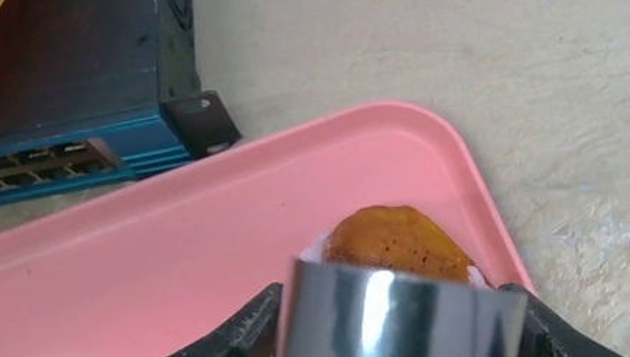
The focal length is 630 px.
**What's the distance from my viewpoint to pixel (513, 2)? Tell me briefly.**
Pixel (513, 2) sits 27.7 cm from the camera.

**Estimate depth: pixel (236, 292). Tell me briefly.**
In this image, the depth of pixel (236, 292) is roughly 23.7 cm.

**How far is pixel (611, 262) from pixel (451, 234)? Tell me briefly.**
The distance from pixel (611, 262) to pixel (451, 234) is 6.0 cm.

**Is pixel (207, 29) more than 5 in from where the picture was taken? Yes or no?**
Yes

